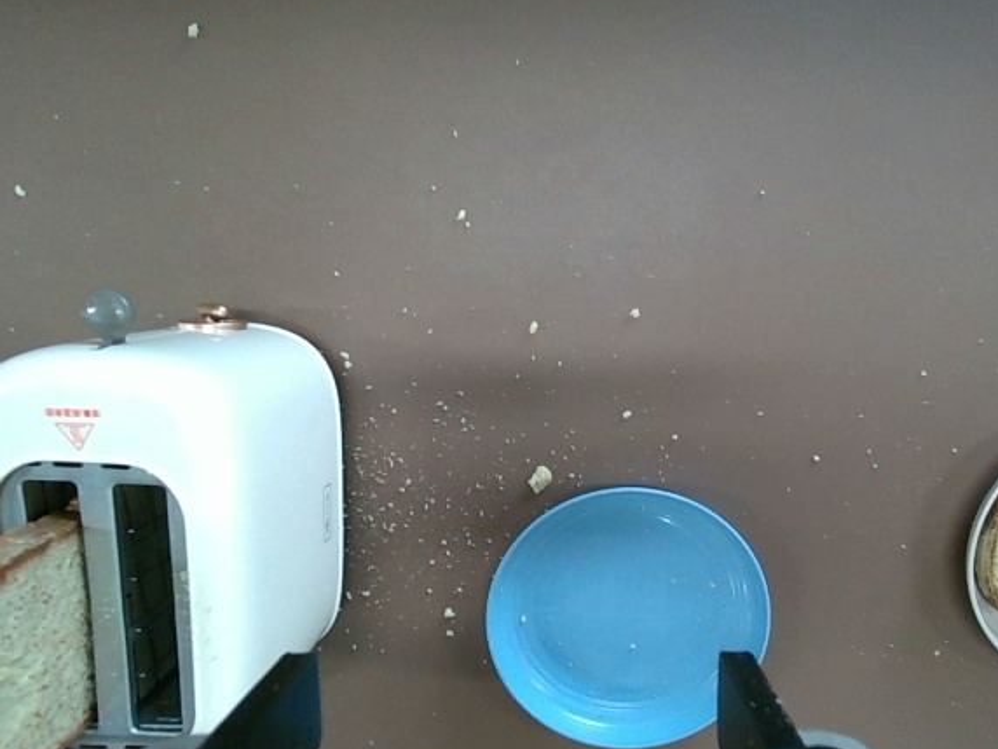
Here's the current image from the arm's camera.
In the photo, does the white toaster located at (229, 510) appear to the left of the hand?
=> Yes
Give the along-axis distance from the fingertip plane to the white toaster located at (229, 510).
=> 15.3 cm
